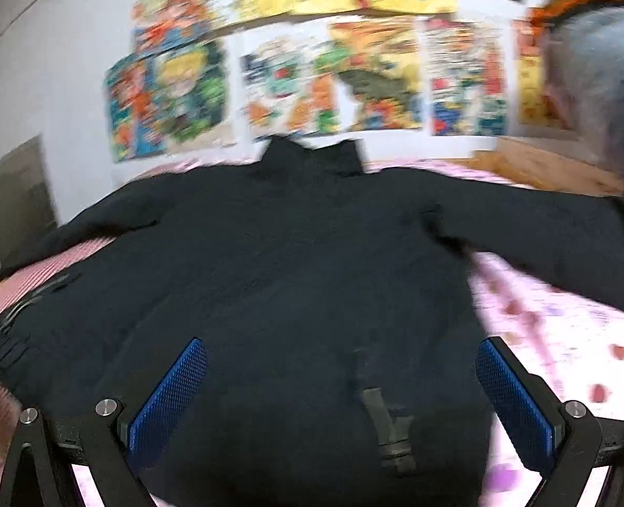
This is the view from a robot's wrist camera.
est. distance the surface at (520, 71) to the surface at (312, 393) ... 42.1 inches
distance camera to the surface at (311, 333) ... 8.8 inches
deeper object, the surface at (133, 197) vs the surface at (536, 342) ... The surface at (133, 197)
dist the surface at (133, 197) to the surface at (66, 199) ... 37.3 inches
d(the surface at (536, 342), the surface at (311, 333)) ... 6.9 inches
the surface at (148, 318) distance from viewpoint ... 9.7 inches
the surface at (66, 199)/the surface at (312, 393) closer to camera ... The surface at (312, 393)
